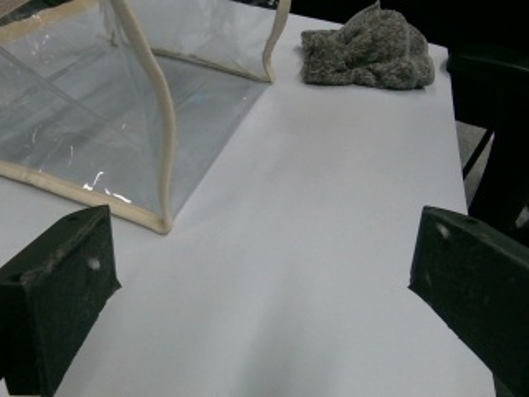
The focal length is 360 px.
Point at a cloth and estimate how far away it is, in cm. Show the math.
Position in the image: (367, 50)
Edge pixels: (301, 45), (427, 45)
Apparent size = 427 - 301 = 126 px
Real size ≈ 15.4 cm
Depth = focal length * real size / apparent size = 360 * 15.4 / 126 = 44.0 cm
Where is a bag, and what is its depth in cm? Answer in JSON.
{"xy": [86, 124], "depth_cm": 31.5}
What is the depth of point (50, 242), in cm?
7.4
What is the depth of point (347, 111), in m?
0.376
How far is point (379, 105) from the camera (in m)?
0.391
